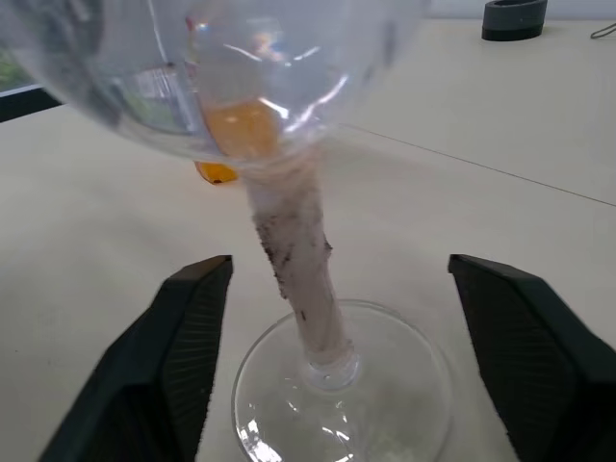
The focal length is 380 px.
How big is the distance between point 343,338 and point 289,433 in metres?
0.03

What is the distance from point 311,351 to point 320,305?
26 millimetres

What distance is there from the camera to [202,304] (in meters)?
0.08

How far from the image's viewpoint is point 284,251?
0.269 ft

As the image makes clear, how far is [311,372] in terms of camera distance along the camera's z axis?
126mm

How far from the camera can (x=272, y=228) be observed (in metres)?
0.08

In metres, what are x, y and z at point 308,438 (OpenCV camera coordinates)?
(0.001, 0.062, 0.112)

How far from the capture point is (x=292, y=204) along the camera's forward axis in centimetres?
7.9

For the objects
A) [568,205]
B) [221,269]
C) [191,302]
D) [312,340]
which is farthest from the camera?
[568,205]

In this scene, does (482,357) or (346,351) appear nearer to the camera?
(482,357)

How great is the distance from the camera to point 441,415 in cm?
11.0

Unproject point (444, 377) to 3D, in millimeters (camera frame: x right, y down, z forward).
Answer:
(44, 46, 119)

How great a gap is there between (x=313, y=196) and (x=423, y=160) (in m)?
0.17

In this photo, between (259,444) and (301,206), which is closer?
(301,206)

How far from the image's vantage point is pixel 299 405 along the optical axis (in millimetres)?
119

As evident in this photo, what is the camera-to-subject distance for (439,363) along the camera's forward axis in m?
0.12

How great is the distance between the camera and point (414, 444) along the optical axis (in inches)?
4.17

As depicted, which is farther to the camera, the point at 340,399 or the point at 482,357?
the point at 340,399

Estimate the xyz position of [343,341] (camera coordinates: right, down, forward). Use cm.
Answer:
(1.2, 3.5, 12.0)

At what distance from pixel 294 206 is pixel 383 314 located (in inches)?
2.91

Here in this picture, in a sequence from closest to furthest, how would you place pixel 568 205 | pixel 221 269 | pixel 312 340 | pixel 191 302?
pixel 191 302
pixel 221 269
pixel 312 340
pixel 568 205
